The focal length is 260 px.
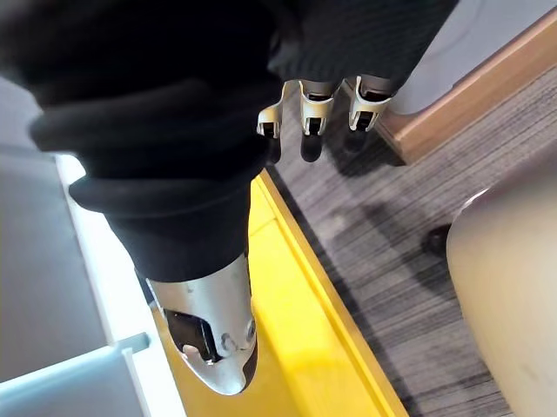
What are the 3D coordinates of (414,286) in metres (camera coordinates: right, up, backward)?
(0.302, -0.145, -0.559)

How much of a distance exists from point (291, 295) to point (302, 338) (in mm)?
74

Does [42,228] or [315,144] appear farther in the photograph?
[42,228]

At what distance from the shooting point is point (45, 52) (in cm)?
3.8

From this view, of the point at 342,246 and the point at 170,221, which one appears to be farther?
the point at 342,246

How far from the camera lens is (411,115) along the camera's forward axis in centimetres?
39.7

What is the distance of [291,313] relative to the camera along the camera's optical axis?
1.539ft

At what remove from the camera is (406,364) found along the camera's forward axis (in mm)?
562

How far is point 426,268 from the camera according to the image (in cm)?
54.9

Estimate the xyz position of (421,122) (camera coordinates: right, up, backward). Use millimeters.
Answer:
(228, 145, -402)

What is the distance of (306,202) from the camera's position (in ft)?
2.27

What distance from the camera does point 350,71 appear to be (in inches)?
2.91

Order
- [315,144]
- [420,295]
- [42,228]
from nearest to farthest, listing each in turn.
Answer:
[315,144]
[420,295]
[42,228]

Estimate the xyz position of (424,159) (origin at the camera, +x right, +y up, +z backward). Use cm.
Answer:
(32.1, 12.4, -55.8)

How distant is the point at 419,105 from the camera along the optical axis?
0.38 m

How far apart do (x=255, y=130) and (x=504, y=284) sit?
0.10 m

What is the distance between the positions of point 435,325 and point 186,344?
24.23 inches

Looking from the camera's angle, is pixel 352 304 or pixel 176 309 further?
pixel 352 304

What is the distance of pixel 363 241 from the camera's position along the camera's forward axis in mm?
615

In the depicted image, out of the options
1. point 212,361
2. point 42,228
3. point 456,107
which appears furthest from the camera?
point 42,228

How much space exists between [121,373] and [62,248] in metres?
0.46

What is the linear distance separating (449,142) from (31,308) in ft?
3.78

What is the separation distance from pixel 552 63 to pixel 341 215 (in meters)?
0.46
